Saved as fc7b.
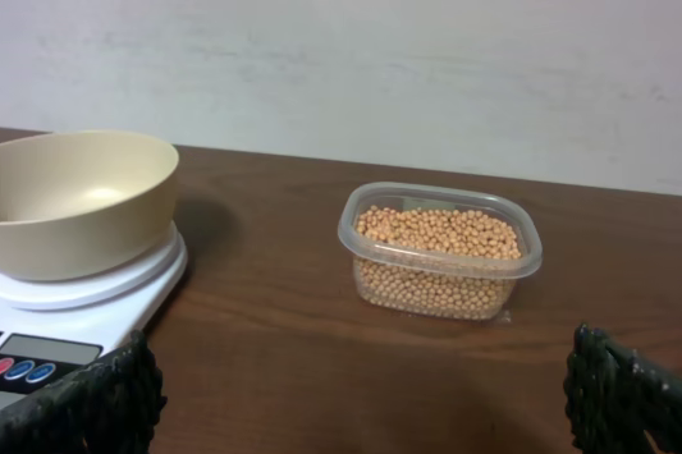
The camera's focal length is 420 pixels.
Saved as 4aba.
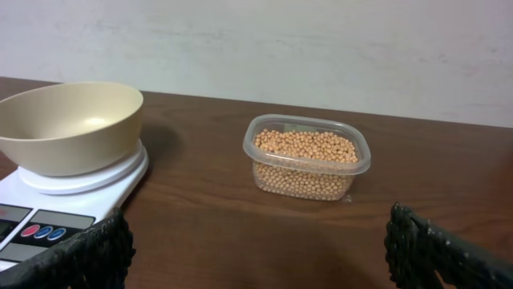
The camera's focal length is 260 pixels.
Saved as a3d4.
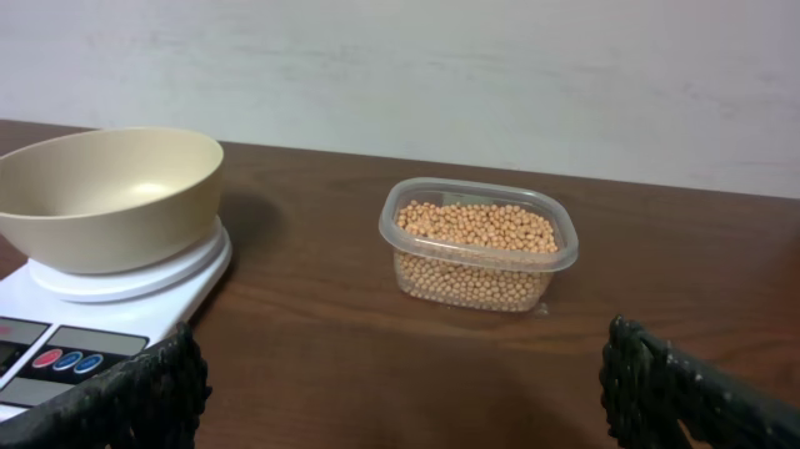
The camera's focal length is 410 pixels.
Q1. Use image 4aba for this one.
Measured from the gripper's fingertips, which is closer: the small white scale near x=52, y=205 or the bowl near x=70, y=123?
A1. small white scale

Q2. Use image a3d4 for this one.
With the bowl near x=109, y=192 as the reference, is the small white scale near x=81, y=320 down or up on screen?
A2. down

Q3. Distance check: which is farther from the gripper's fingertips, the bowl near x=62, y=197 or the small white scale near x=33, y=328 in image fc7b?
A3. bowl

